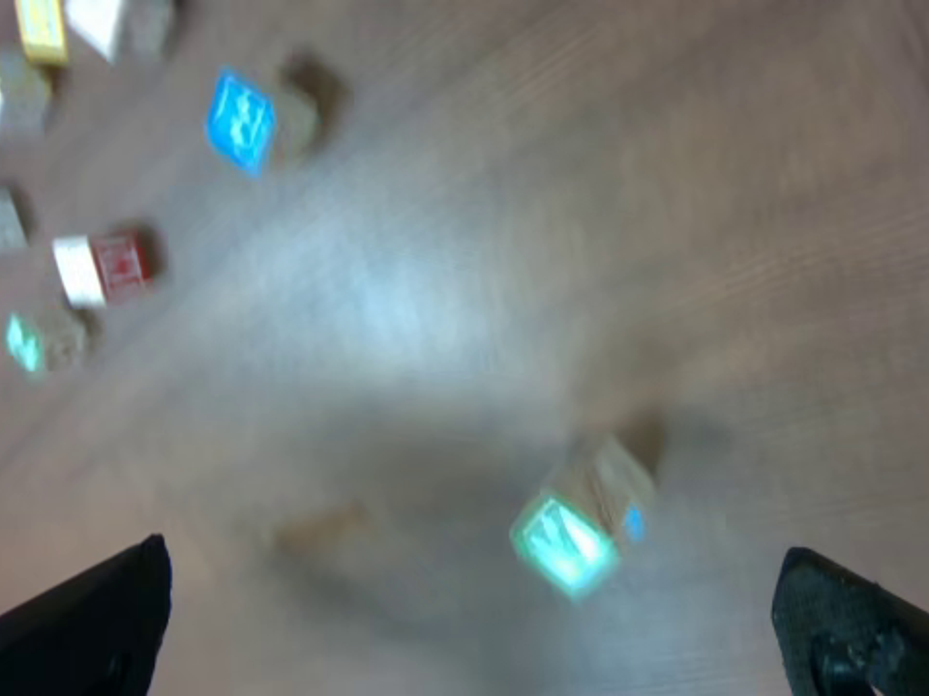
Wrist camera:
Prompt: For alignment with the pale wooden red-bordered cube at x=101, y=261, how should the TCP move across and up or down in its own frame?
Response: Aligning the claw with the pale wooden red-bordered cube at x=101, y=261 in the tool frame takes 7.9 in to the left and 1.0 in down.

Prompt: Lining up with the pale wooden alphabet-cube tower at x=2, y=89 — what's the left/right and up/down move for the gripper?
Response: 9.6 in to the left and 2.3 in up, then it's aligned.

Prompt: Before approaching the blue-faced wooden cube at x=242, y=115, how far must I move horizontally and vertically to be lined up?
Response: The offset is 3.8 in to the left and 2.0 in up.

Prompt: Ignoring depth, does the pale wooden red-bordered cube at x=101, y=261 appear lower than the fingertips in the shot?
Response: No.

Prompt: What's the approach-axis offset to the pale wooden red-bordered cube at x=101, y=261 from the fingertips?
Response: Around 9.8 in forward.

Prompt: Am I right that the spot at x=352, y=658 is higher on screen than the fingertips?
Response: No.

